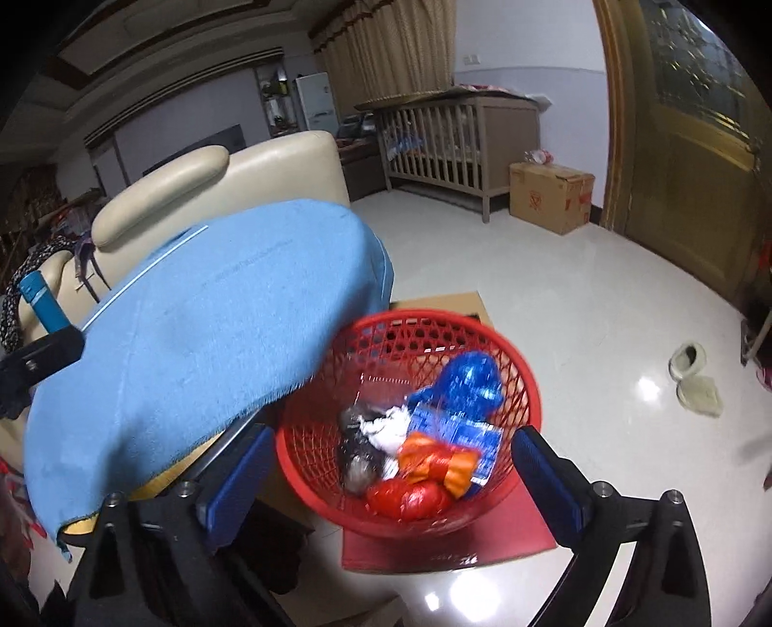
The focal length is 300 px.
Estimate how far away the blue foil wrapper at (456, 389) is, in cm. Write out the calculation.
True size ≈ 6.2 cm
Edges: (441, 371), (483, 420)
Size in the image = √((483 - 441)² + (420 - 371)²) = 65 px
Depth = focal length · true size / size in the image = 300 · 6.2 / 65 = 28.6 cm
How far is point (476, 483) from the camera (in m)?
0.235
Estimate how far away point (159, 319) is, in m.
0.358
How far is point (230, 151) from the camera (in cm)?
331.8
